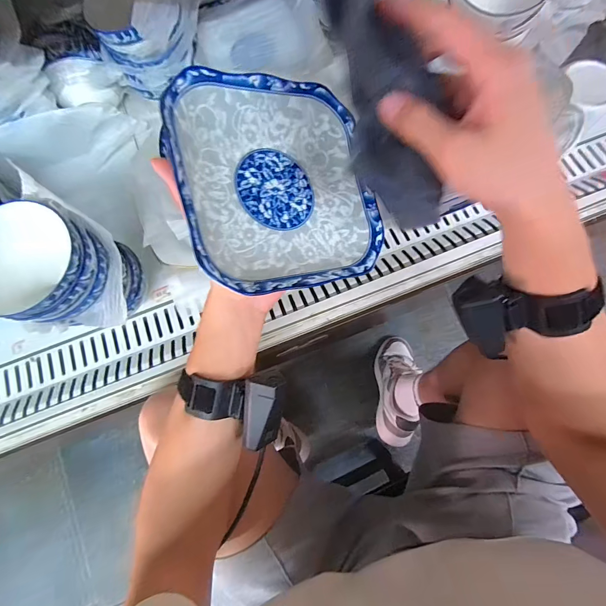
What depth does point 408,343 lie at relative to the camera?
2.971ft

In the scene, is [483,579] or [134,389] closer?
[483,579]

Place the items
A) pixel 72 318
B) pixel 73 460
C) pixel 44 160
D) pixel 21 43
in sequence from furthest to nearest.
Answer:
pixel 73 460 > pixel 44 160 > pixel 21 43 > pixel 72 318

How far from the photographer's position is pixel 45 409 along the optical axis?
423 mm

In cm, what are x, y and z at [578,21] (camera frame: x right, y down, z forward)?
(37.8, -38.6, 44.6)

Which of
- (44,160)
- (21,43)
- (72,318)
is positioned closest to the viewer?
(72,318)

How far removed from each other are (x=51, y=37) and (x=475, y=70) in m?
0.552

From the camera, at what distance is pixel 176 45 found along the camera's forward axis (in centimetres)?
43.6

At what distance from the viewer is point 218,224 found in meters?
0.250

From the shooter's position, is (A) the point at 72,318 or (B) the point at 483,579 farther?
(A) the point at 72,318

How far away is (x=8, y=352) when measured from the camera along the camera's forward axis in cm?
48.7

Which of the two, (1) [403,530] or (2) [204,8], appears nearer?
(1) [403,530]

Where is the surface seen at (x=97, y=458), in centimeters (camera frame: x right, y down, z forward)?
(-60.2, 45.4, 95.2)

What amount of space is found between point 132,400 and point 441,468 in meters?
0.424

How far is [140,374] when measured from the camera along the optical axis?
1.405ft

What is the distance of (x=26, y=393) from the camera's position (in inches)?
17.54

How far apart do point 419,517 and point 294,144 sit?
1.501ft

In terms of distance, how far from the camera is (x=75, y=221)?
33.4cm

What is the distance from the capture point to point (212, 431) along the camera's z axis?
295mm

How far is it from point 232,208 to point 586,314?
27.7 centimetres

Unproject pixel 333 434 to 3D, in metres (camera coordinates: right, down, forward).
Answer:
(0.079, 0.339, 0.839)

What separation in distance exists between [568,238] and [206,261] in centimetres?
24.5

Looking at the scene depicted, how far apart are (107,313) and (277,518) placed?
306 mm
